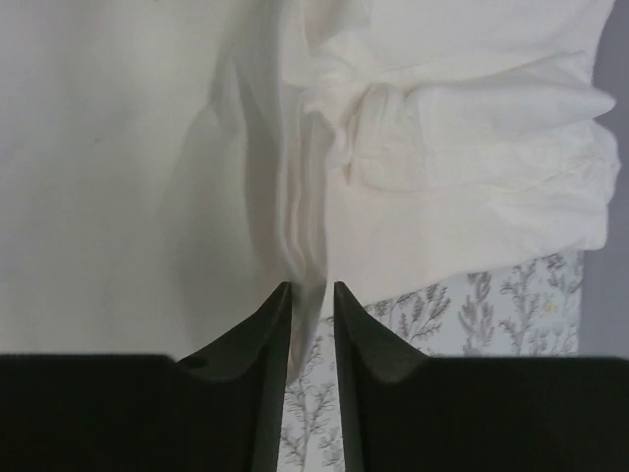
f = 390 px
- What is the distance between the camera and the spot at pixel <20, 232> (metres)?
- 0.15 metres
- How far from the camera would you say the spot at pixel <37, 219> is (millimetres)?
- 155 millimetres
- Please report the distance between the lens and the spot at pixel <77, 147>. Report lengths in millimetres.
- 158 millimetres
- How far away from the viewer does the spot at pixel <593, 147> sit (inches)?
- 12 inches
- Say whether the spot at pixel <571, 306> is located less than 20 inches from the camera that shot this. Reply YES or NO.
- YES
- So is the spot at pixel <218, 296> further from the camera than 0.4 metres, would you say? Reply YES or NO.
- NO
